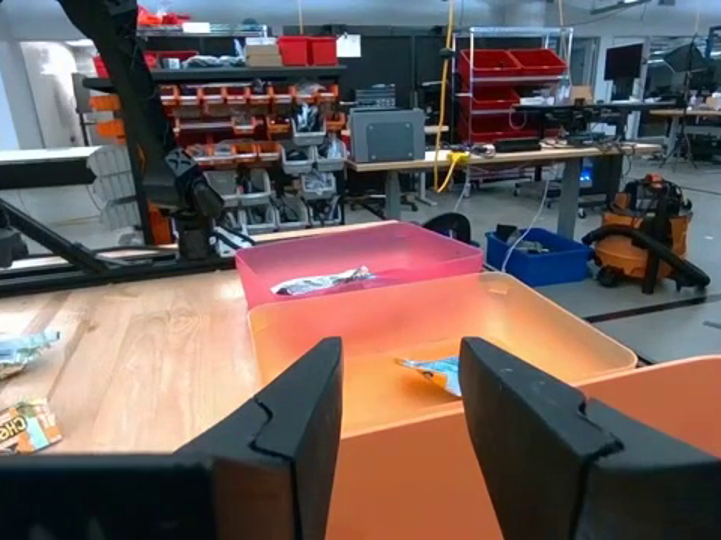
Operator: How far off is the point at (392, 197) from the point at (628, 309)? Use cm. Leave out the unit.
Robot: 132.3
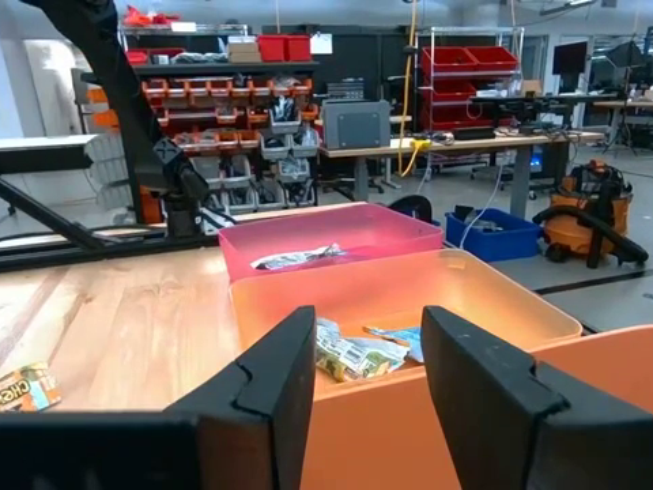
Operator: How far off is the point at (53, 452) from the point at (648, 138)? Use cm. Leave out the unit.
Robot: 635.1
